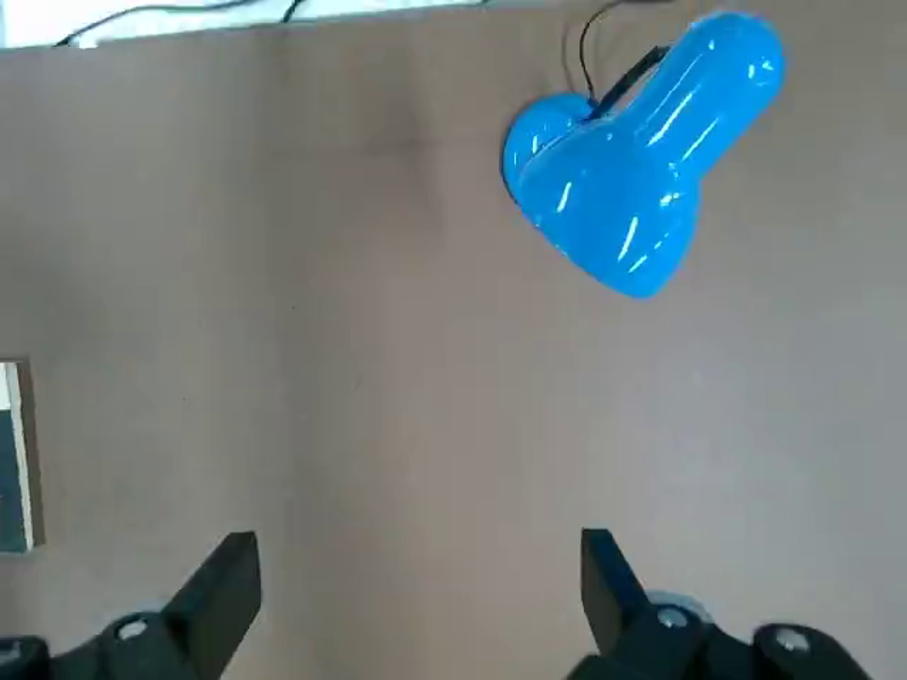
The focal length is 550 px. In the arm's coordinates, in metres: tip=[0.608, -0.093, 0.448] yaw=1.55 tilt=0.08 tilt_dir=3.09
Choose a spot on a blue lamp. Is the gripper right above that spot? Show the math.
Blue lamp: at (638, 169)
Where the gripper would land: (448, 378)
Error right in the picture ≈ 0.098 m
Error up in the picture ≈ 0.133 m
Picture right, in the arm's axes = (cos(yaw), sin(yaw)) = (cos(1.55), sin(1.55)) = (0.021, 1.000)
Picture up, in the arm's axes = (-sin(yaw), cos(yaw)) = (-1.000, 0.021)
Move = error right * picture right + error up * picture up = 0.098 * (0.021, 1.000) + 0.133 * (-1.000, 0.021) = (-0.131, 0.101) m
Goal = tip + move = (0.608, -0.093) + (-0.131, 0.101) = (0.477, 0.008) m
Length of the move = sqrt((-0.131)^2 + 0.101^2) = 0.165 m
Lined up (within 0.02 m)? 0.165 >= 0.02, so no
